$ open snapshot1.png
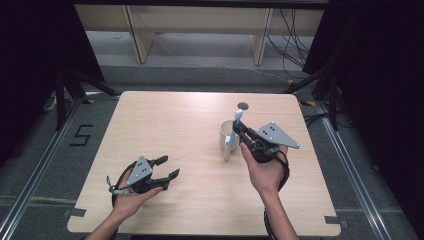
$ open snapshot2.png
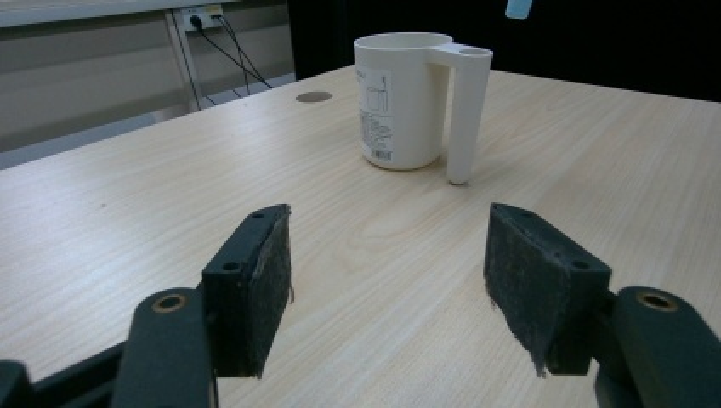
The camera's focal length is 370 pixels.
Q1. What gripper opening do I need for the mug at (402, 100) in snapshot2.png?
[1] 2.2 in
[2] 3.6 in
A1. 2

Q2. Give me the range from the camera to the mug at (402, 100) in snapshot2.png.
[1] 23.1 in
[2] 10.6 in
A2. 2

